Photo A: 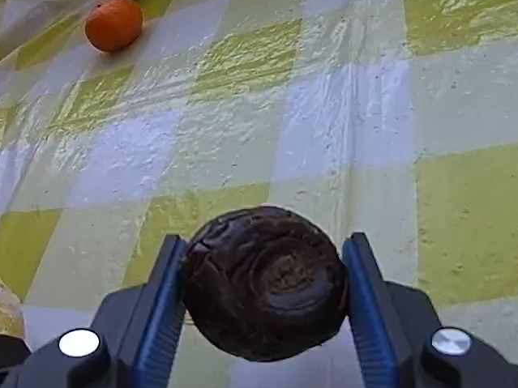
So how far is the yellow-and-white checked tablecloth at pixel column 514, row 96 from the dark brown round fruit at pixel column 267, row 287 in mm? roughly 120 millimeters
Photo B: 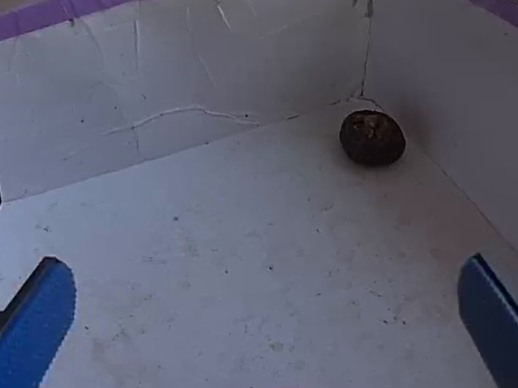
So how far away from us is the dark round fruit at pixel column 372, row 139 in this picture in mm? Looks like 295 millimeters.
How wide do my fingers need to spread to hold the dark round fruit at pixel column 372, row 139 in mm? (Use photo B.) Probably around 41 millimeters.
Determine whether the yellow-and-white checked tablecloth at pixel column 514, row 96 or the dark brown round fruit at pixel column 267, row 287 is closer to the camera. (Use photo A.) It's the dark brown round fruit.
